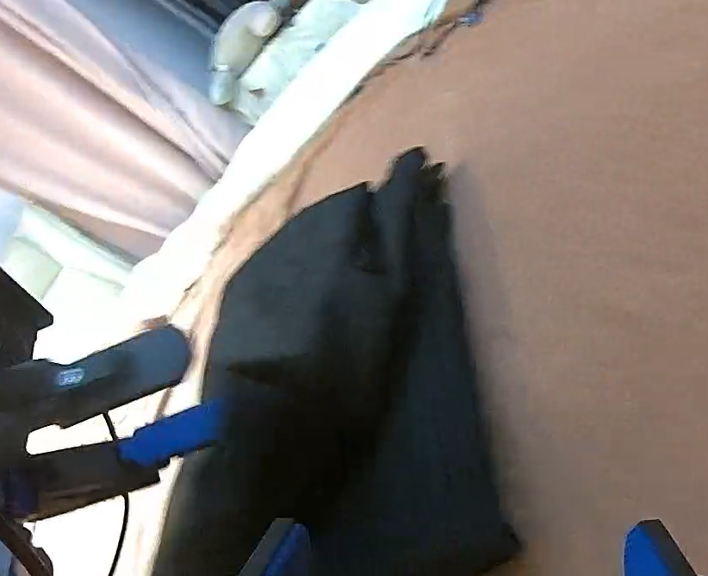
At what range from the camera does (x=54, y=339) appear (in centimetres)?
144.1

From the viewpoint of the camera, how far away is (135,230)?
67.79 inches

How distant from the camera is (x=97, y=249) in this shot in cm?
172.9

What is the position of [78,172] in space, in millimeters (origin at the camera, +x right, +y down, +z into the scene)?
(-898, -400, 1578)

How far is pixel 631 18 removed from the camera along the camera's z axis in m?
0.33

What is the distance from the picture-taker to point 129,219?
1695 mm

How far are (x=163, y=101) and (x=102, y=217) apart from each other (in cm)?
46.0

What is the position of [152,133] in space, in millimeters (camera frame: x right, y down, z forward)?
(-619, -481, 1530)

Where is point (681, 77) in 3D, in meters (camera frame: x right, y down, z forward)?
(0.178, -0.131, 0.255)

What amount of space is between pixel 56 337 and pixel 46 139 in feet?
2.00

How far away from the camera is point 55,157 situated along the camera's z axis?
1.53 metres

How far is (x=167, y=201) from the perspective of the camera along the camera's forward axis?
5.471ft

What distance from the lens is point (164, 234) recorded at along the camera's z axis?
173.4cm

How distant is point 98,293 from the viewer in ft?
5.48

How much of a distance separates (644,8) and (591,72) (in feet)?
0.27
